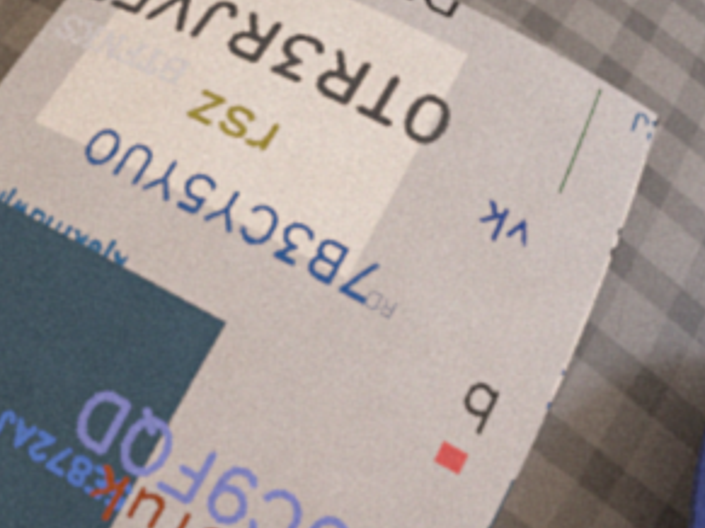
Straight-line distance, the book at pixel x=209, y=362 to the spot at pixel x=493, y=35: 116mm.
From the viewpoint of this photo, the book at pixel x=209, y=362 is 148mm away.
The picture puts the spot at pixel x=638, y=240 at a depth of 210mm.
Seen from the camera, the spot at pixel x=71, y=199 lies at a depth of 156mm.
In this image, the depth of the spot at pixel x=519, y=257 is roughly 164mm.
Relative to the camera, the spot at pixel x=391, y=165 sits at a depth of 167mm.
